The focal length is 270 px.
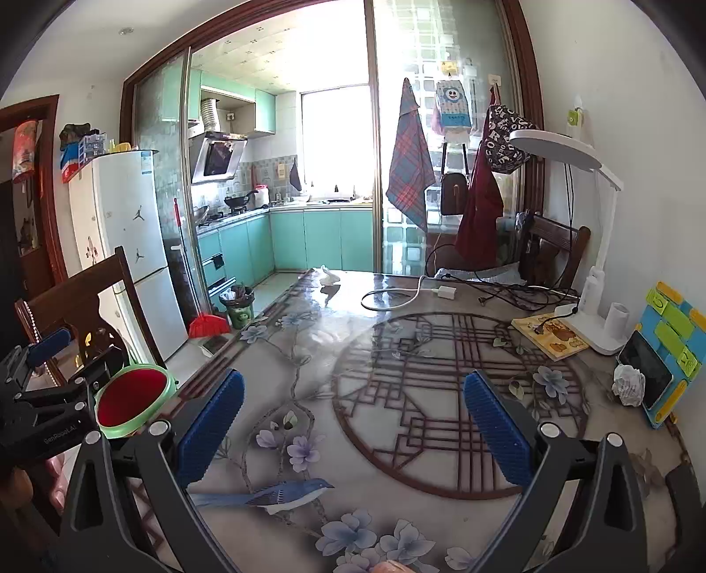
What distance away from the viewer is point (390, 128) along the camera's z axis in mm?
1054

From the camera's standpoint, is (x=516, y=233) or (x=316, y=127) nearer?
(x=516, y=233)

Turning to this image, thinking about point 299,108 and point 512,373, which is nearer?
point 512,373

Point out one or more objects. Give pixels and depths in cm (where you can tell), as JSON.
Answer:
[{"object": "coiled white charger cable", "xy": [397, 295]}, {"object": "white desk lamp", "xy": [592, 292]}, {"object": "dark phone", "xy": [647, 373]}, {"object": "dining table", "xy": [397, 441], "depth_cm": 29.8}]

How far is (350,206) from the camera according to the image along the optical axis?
2651mm

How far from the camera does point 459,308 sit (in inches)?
23.76

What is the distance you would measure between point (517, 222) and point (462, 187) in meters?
0.29

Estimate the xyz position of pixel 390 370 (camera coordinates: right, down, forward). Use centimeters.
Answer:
(5.9, 11.8, 42.4)

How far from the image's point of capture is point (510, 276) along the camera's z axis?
827 millimetres

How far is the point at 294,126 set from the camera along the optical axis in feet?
9.43

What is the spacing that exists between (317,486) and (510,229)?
1265 millimetres

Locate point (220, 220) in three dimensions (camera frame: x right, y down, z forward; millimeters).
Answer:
(-1214, -699, 2191)

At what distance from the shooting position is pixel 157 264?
4.863ft

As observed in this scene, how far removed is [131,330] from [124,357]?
102.7cm

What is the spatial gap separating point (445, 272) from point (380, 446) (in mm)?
911

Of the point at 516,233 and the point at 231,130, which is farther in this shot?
the point at 231,130

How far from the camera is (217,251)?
6.947ft

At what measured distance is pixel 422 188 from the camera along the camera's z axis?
1081mm
